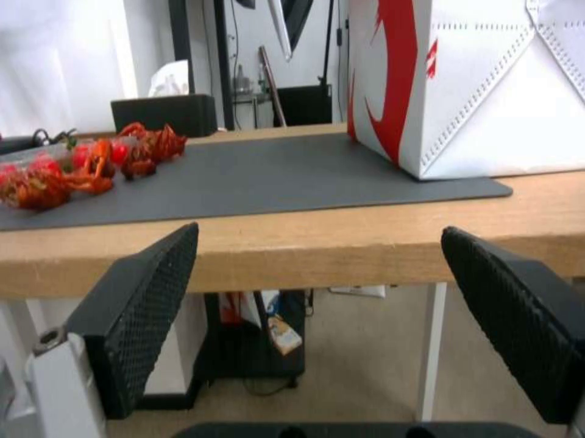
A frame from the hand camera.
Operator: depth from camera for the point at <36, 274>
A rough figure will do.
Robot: I'd say 203 mm.
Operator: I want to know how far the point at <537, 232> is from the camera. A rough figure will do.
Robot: I'd estimate 175 mm.
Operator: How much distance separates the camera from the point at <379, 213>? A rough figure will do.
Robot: Roughly 222 mm from the viewpoint.
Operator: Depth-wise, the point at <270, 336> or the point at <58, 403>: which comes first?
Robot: Looks like the point at <58, 403>.
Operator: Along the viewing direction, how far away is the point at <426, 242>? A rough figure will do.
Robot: Somewhere near 178 mm.
